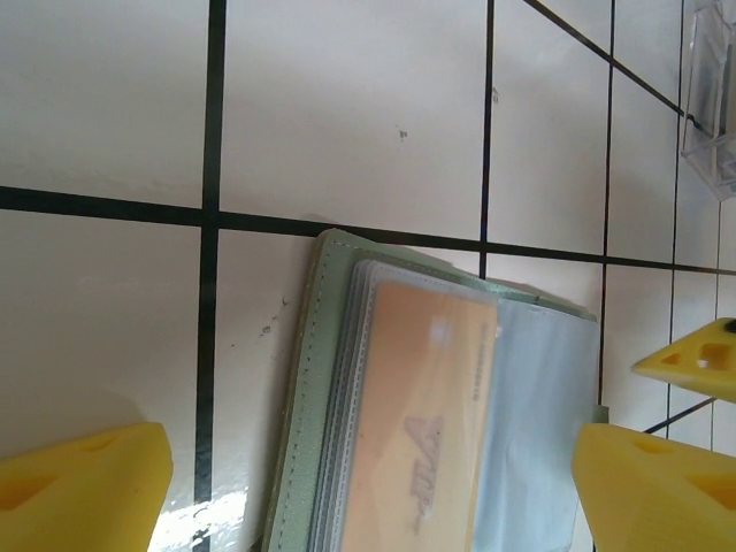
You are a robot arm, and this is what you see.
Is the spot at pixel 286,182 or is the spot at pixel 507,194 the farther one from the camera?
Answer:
The spot at pixel 507,194
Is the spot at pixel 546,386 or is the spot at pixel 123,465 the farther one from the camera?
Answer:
The spot at pixel 546,386
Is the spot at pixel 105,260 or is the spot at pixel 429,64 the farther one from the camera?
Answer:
The spot at pixel 429,64
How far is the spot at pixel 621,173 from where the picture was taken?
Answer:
9.4 inches
